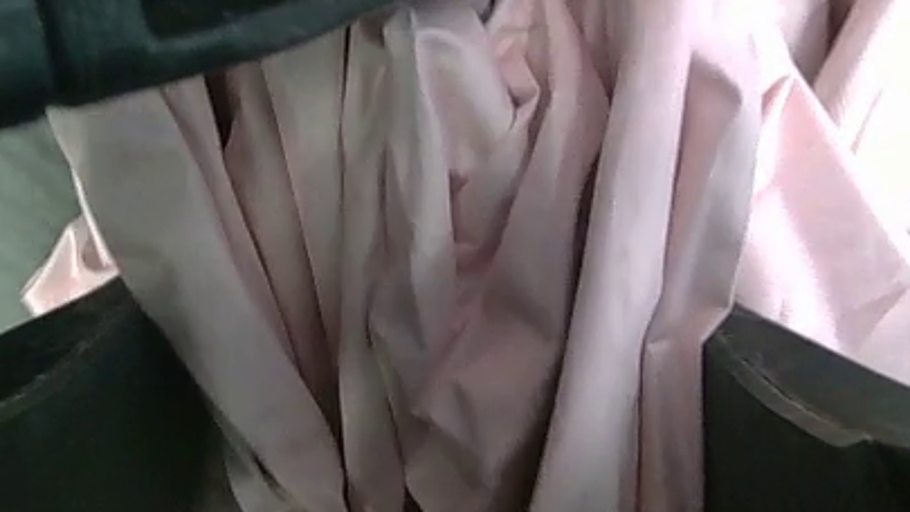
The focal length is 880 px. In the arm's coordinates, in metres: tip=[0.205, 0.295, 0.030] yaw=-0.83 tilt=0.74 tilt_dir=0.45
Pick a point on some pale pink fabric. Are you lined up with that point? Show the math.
Pale pink fabric: at (830, 95)
Where the gripper would land if it went straight down: (416, 255)
Error right in the image ≈ 0.056 m
Error up in the image ≈ 0.029 m
Image right, in the arm's axes = (cos(yaw), sin(yaw)) = (cos(-0.83), sin(-0.83)) = (0.675, -0.738)
Image up, in the arm's axes = (-sin(yaw), cos(yaw)) = (0.738, 0.675)
Move = error right · image right + error up · image up = 0.056 · (0.675, -0.738) + 0.029 · (0.738, 0.675) = (0.059, -0.022) m
New position = tip + move = (0.205, 0.295) + (0.059, -0.022) = (0.264, 0.273) m
Length of the move = √(0.059² + (-0.022)²) = 0.063 m
Lined up (within 0.02 m)? 0.063 ≥ 0.02, so no
